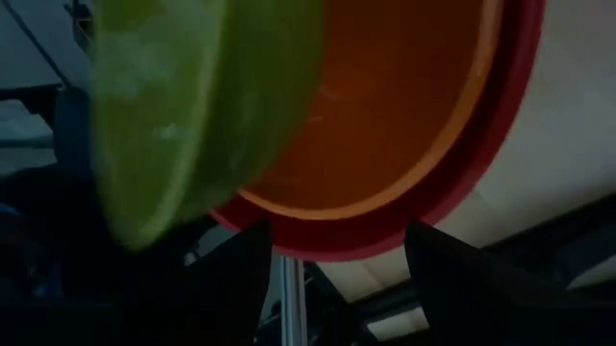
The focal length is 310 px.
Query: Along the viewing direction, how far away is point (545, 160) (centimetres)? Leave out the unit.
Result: 20.0
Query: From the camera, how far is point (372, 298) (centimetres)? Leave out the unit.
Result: 32.4
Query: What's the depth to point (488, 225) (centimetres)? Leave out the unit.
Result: 23.5
